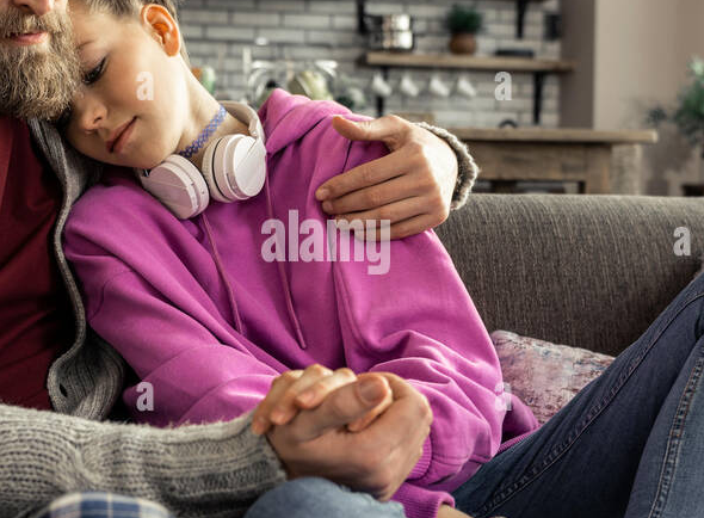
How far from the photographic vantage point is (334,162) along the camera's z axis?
145 cm

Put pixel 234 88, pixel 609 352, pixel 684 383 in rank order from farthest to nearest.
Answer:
pixel 234 88, pixel 609 352, pixel 684 383

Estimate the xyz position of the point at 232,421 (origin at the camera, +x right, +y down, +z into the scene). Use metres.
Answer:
(-0.10, 0.14, 1.00)

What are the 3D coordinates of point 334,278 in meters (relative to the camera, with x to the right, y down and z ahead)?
(-0.02, 0.02, 1.39)

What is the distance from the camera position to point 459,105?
6049 millimetres

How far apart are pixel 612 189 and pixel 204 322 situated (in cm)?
288

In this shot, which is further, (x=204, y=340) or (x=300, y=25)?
(x=300, y=25)

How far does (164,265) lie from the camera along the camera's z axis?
1323 mm

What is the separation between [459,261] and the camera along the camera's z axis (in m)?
1.74

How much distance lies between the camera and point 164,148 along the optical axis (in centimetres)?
135

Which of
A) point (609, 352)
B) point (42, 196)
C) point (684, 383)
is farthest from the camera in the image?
point (609, 352)

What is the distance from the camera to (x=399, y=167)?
4.55 ft

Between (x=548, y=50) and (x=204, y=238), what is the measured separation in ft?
16.5

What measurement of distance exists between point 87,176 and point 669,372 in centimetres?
73

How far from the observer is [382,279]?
4.62 ft

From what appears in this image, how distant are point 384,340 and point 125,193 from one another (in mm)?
355

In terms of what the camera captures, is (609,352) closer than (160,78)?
No

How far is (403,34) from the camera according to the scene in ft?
18.7

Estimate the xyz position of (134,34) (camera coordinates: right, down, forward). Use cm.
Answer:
(-26, -26, 136)

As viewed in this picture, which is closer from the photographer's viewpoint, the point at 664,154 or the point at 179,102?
the point at 179,102

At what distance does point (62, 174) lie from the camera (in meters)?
1.38

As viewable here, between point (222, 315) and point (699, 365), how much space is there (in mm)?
544

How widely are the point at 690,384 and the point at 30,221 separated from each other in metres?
0.77
